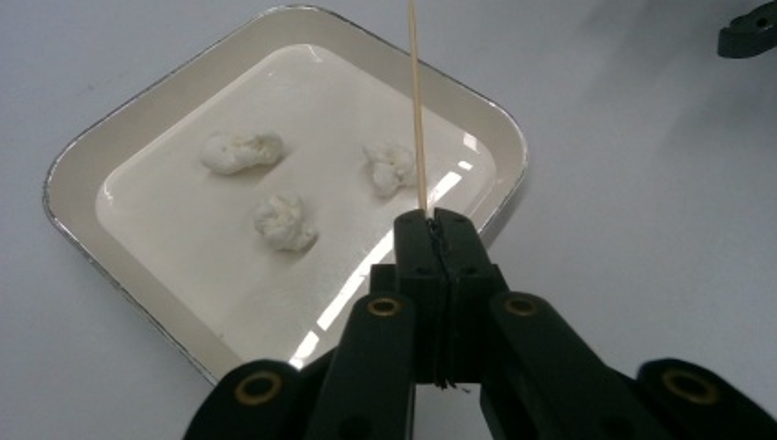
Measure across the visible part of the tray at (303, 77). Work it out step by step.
Real span ≈ 15.1 cm
Opposite edges: (140, 307), (396, 47)
Span in pixels = √((396 − 140)² + (307 − 47)²) = 365 px
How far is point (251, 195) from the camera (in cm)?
16.9
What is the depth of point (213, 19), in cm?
22.1
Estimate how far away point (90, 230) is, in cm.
15.2
